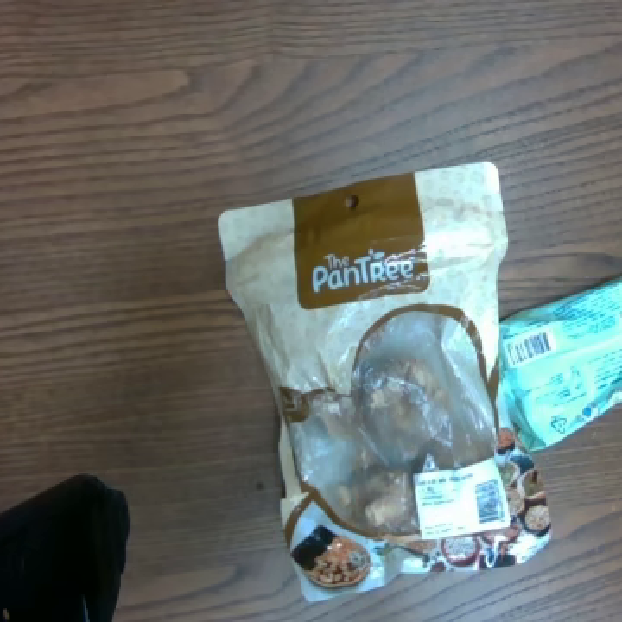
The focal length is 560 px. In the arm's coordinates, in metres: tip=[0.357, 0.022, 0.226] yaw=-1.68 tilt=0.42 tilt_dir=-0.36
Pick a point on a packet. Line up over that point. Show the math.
Packet: at (361, 261)
Going straight down, the gripper lands at: (341, 357)
Error right in the picture ≈ 0.010 m
Error up in the picture ≈ 0.050 m
Picture right, in the arm's axes = (cos(yaw), sin(yaw)) = (cos(-1.68), sin(-1.68)) = (-0.109, -0.994)
Picture up, in the arm's axes = (-sin(yaw), cos(yaw)) = (0.994, -0.109)
Move = error right × picture right + error up × picture up = 0.010 × (-0.109, -0.994) + 0.050 × (0.994, -0.109) = (0.049, -0.015) m
New position = tip + move = (0.357, 0.022) + (0.049, -0.015) = (0.406, 0.007) m
Length of the move = √(0.049² + (-0.015)²) = 0.051 m
Lined up before the move (within 0.02 m)? 0.051 ≥ 0.02, so no
